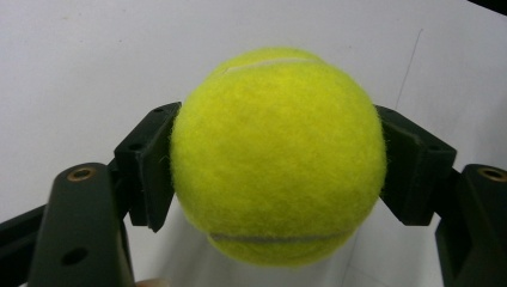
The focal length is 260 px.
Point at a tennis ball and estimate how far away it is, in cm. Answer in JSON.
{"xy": [279, 146], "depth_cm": 6.8}
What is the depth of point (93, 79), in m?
0.148
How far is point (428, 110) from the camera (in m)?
0.171
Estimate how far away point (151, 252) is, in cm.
11.5
